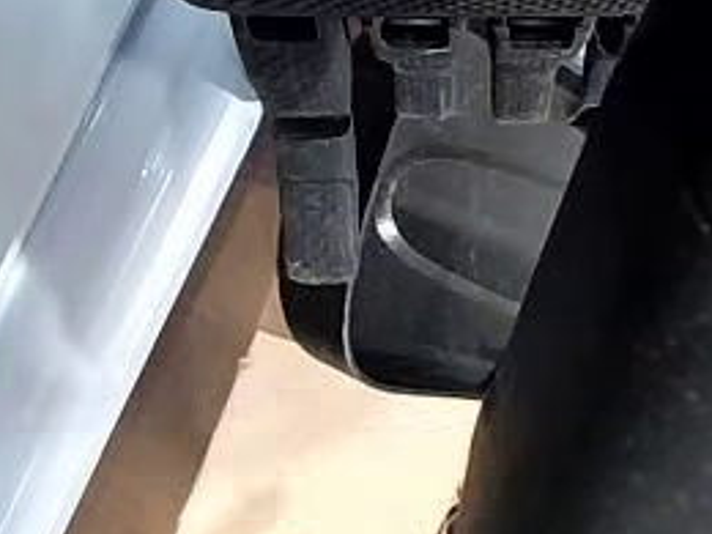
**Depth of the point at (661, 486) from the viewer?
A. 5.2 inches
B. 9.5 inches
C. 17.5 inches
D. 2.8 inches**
D

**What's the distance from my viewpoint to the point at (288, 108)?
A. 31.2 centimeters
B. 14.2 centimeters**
B

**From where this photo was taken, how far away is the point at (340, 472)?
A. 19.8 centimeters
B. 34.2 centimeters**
B

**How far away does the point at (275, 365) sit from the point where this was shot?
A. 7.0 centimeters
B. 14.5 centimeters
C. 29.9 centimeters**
C

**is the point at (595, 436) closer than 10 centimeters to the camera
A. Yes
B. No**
A

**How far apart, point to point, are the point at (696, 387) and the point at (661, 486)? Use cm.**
1.1 centimeters

